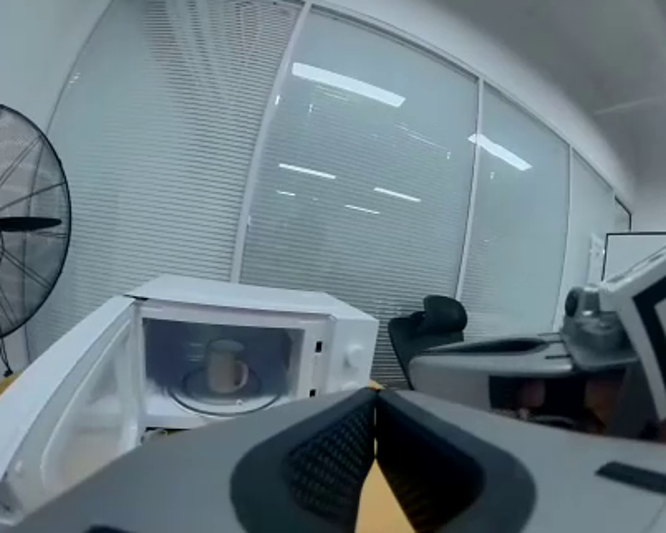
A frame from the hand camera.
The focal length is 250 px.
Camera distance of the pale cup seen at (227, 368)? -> 18.5 in
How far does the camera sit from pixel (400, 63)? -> 43.1 in
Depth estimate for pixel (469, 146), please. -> 47.8 in
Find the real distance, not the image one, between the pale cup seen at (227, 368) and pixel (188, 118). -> 40.0 in
